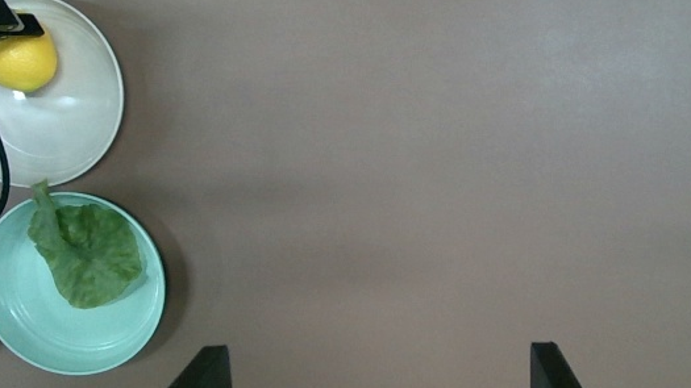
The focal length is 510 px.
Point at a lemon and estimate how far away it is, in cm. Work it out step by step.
Position in the image: (24, 62)
Edges: (17, 37), (29, 91)
Size in pixels = √((29 − 17)² + (91 − 37)²) = 55 px
True size ≈ 5.3 cm
Depth = focal length × true size / size in pixels = 510 × 5.3 / 55 = 49.1 cm
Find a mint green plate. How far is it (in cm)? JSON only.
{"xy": [65, 339], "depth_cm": 55.1}
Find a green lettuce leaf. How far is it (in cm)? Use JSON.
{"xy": [86, 243], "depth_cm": 54.1}
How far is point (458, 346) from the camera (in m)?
0.56
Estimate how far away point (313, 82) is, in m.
0.53
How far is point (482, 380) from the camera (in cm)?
56.1
